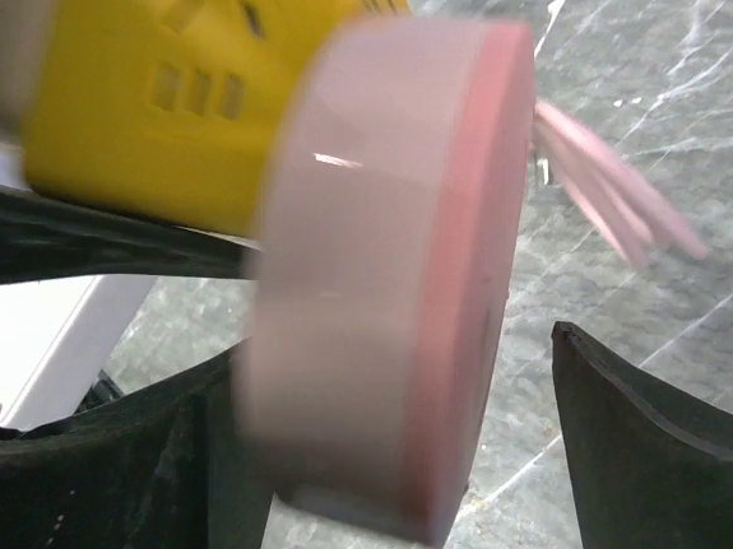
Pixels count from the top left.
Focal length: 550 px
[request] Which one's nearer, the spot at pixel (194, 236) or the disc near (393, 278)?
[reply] Of the spot at pixel (194, 236) and the disc near (393, 278), nearest the camera position is the disc near (393, 278).
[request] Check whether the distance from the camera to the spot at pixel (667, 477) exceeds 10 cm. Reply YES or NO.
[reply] NO
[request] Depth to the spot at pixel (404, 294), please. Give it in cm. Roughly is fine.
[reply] In camera coordinates, the spot at pixel (404, 294) has a depth of 7 cm.
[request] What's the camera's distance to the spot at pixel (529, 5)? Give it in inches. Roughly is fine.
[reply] The camera sees the spot at pixel (529, 5) at a depth of 14 in.
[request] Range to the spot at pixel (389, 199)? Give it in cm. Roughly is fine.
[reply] Looking through the camera, the spot at pixel (389, 199) is about 7 cm away.
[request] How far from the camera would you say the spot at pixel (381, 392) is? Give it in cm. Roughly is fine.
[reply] The spot at pixel (381, 392) is at a depth of 7 cm.
